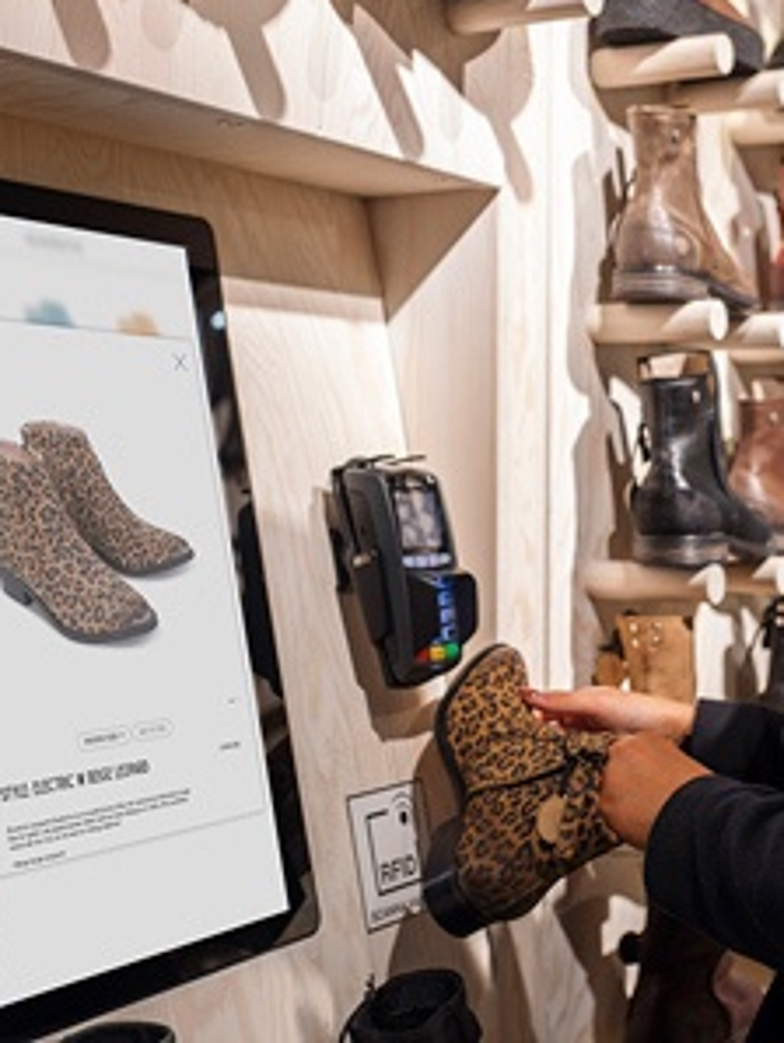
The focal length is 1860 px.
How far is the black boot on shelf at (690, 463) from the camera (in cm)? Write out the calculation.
Edge pixels: (700, 375), (700, 568)
Actual size ≈ 24.8 cm
Apparent size = 568 - 375 = 193 px
Depth = focal length × actual size / apparent size = 1860 × 24.8 / 193 = 239.0 cm
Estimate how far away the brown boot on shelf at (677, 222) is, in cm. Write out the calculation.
Edge pixels: (675, 107), (675, 303)
Actual size ≈ 25.5 cm
Apparent size = 303 - 107 = 196 px
Depth = focal length × actual size / apparent size = 1860 × 25.5 / 196 = 242.0 cm
